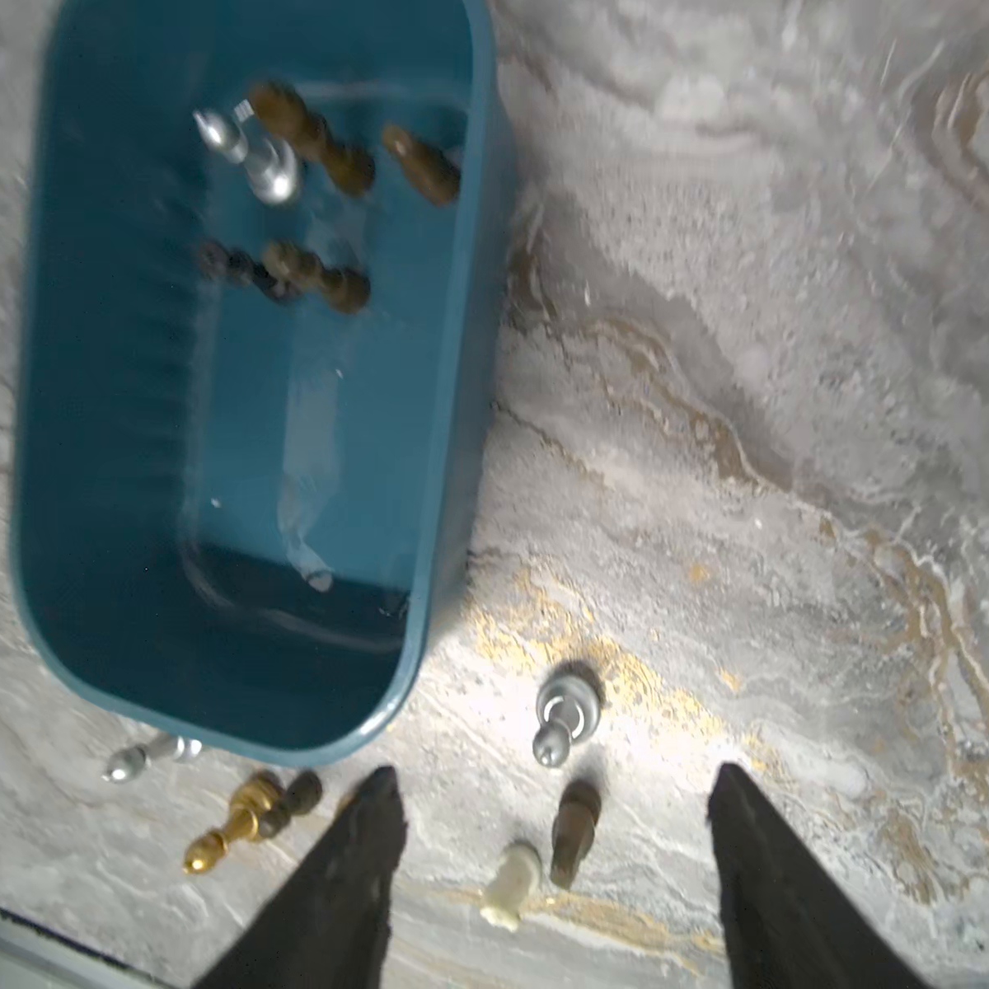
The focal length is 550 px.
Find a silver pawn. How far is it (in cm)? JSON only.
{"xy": [565, 702], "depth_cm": 20.8}
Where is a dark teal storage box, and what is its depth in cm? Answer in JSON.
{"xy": [247, 458], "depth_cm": 24.6}
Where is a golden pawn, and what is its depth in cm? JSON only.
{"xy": [258, 791], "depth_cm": 24.5}
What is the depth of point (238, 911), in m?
0.257
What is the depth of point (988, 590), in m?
0.190
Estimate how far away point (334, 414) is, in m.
0.237
